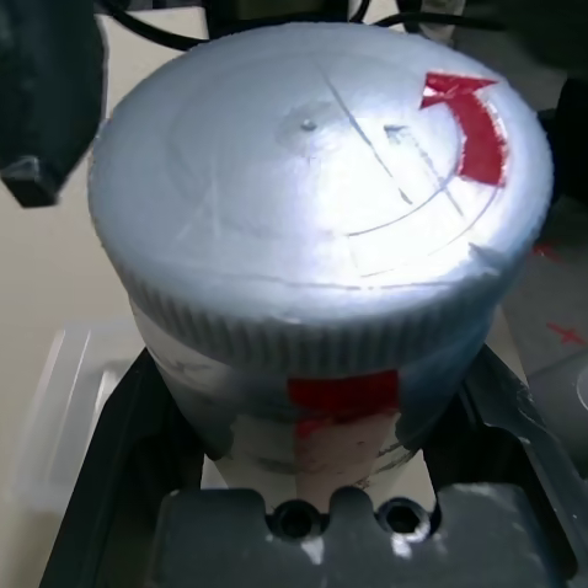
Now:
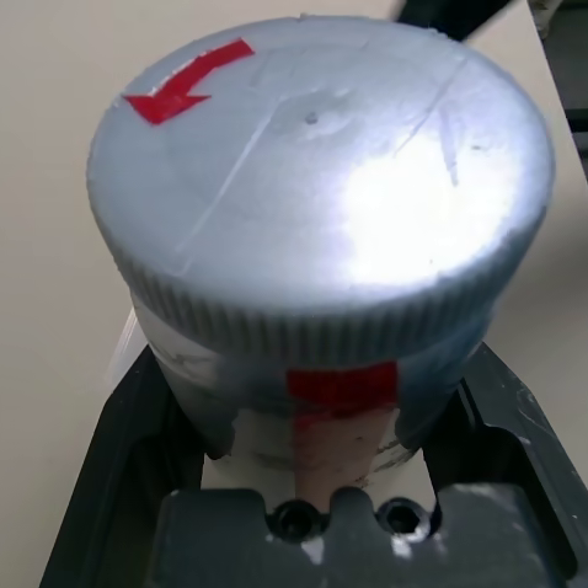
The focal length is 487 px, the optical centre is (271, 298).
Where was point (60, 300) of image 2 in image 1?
out of view
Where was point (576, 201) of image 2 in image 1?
hidden
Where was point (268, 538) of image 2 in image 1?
on the gripper
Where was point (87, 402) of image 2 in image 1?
[8, 491]
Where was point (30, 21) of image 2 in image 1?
out of view
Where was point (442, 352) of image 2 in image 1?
on the gripper
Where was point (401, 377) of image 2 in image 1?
on the gripper
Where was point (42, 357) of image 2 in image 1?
out of view
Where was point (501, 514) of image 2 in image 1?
on the gripper
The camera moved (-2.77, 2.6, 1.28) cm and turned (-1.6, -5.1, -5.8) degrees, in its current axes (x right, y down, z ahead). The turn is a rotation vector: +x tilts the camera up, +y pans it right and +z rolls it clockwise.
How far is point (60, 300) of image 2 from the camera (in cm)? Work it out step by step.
In image 1: out of view, so can't triangulate
Depth by eye ≈ 29.4 cm
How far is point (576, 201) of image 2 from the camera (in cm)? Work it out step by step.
In image 1: hidden, so can't triangulate
Depth by eye ≈ 33.7 cm
